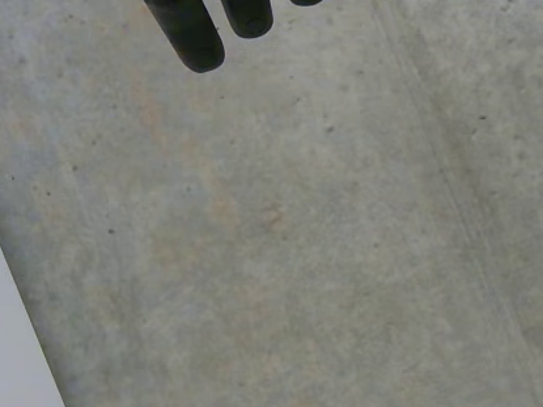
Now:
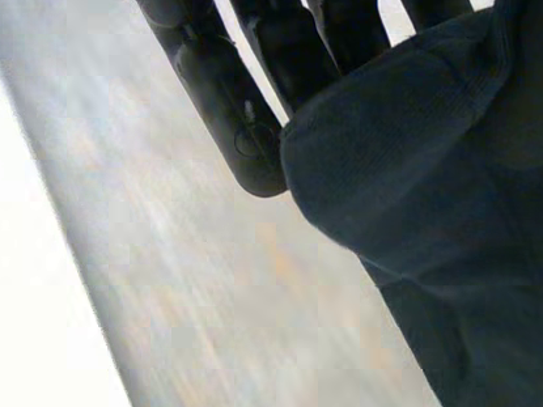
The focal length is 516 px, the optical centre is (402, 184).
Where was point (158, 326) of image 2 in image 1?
[18, 143]
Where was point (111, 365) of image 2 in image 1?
out of view
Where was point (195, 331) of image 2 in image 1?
[56, 155]
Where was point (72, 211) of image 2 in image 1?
out of view
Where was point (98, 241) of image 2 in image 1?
out of view
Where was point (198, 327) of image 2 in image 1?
[59, 152]
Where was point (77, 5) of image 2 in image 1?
out of view
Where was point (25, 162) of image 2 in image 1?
out of view
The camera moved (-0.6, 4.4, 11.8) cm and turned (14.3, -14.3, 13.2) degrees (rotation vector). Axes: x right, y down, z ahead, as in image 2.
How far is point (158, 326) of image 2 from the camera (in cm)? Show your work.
Same point in image 1: (18, 143)
Lens distortion: too large to triangulate
Depth ~ 61.0 cm
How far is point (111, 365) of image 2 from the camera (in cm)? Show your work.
Same point in image 1: out of view, so can't triangulate
Depth ~ 59.9 cm
